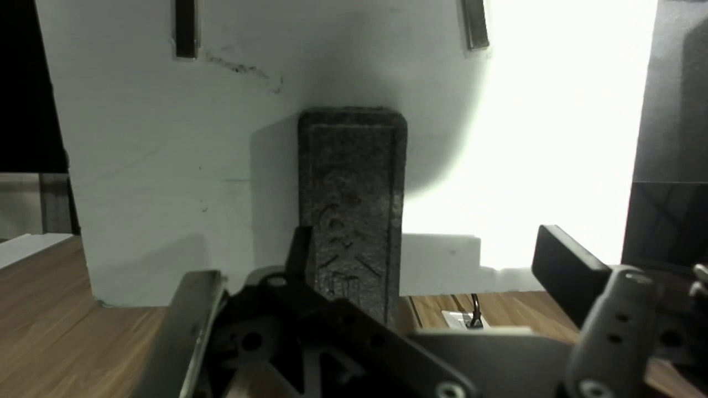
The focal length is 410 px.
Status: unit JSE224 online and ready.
Next: depth of the point at column 118, row 351 minus depth of the white tabletop @ column 160, row 132. Use mm. Answer: 442 mm
Estimate how far from the lens the eraser @ column 353, row 166 is. Use mm. Answer: 183 mm
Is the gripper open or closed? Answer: The gripper is open.
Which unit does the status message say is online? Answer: JSE224
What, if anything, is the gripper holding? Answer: Nothing that can be seen
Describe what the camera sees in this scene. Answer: A dark rectangular block with raised markings lies on a white board or surface, with part of the surface brightly lit. Black gripper parts fill the bottom of the view, and a wood-grain surface shows beneath and beside the white one. Two narrow dark strips are visible near the top.
